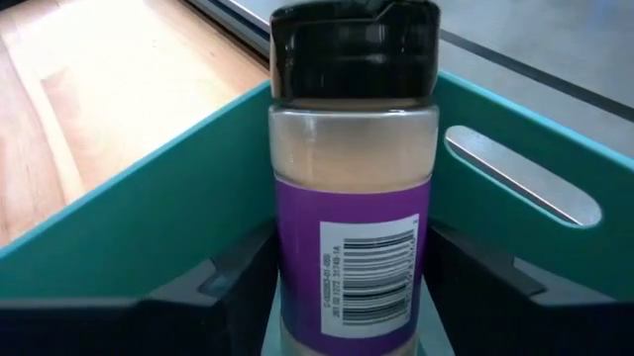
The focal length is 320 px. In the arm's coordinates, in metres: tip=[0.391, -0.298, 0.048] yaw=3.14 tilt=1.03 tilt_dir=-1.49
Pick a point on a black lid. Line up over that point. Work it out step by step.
Black lid: pixel (355, 54)
Going straight down, the gripper lands at: (346, 232)
Offset right in the picture ~ 0.006 m
Offset up in the picture ~ 0.012 m
Picture right, in the arm's axes = (cos(yaw), sin(yaw)) = (cos(3.14), sin(3.14)) = (-1.000, 0.002)
Picture up, in the arm's axes = (-sin(yaw), cos(yaw)) = (-0.002, -1.000)
Move = offset right * picture right + offset up * picture up = 0.006 * (-1.000, 0.002) + 0.012 * (-0.002, -1.000) = (-0.006, -0.012) m
New position = tip + move = (0.391, -0.298) + (-0.006, -0.012) = (0.385, -0.310) m
Length of the move = sqrt((-0.006)**2 + (-0.012)**2) = 0.013 m
Lined up before moving (within 0.02 m)? 0.013 < 0.02, so yes
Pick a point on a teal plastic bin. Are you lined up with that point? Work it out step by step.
Teal plastic bin: pixel (149, 214)
Going straight down, the gripper lands at: (346, 232)
Offset right in the picture ~ -0.065 m
Offset up in the picture ~ 0.004 m
Picture right, in the arm's axes = (cos(yaw), sin(yaw)) = (cos(3.14), sin(3.14)) = (-1.000, 0.002)
Picture up, in the arm's axes = (-sin(yaw), cos(yaw)) = (-0.002, -1.000)
Move = offset right * picture right + offset up * picture up = -0.065 * (-1.000, 0.002) + 0.004 * (-0.002, -1.000) = (0.065, -0.004) m
New position = tip + move = (0.391, -0.298) + (0.065, -0.004) = (0.456, -0.302) m
Length of the move = sqrt(0.065**2 + (-0.004)**2) = 0.065 m
Lined up (within 0.02 m)? 0.065 >= 0.02, so no
